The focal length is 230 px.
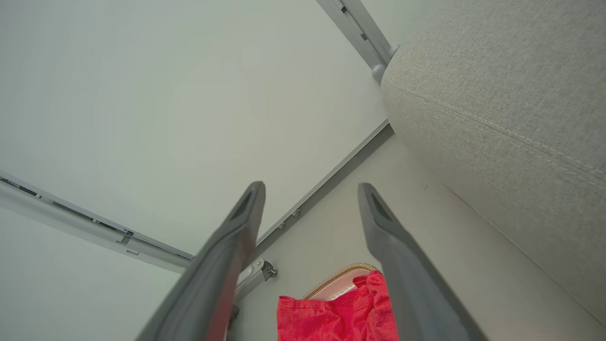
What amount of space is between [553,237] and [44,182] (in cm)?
112.1

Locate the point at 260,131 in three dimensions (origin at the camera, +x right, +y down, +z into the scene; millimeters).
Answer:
(-132, -115, 717)

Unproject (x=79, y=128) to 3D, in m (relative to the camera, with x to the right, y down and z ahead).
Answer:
(-0.616, -0.114, 0.618)

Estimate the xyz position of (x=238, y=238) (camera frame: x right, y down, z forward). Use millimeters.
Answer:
(-23, 25, 82)

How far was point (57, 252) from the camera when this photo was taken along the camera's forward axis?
590 mm

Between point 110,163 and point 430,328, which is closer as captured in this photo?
point 430,328

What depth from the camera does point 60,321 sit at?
0.503 m

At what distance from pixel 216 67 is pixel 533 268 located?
2.583ft

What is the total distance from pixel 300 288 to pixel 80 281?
60.7 cm

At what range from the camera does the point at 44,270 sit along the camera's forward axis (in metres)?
0.545

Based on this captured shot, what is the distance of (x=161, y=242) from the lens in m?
0.870

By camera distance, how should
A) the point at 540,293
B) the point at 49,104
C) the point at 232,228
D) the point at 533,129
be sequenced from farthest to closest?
the point at 49,104 → the point at 540,293 → the point at 533,129 → the point at 232,228

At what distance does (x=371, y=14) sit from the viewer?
60.5 cm

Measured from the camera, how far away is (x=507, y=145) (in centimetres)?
20.5

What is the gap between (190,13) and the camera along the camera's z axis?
543 mm

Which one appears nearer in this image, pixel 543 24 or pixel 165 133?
pixel 543 24

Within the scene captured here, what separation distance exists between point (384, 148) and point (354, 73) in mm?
275

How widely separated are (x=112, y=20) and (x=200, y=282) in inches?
28.46

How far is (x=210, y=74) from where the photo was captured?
0.617m

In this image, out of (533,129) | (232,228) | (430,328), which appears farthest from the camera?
(533,129)

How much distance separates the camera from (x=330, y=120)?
73.1cm

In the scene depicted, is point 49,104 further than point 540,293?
Yes

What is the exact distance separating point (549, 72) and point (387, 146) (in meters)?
0.621
